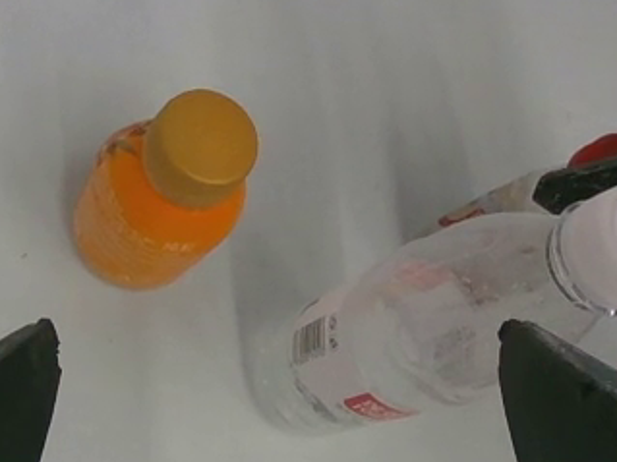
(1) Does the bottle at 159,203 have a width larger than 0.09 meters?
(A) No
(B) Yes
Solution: A
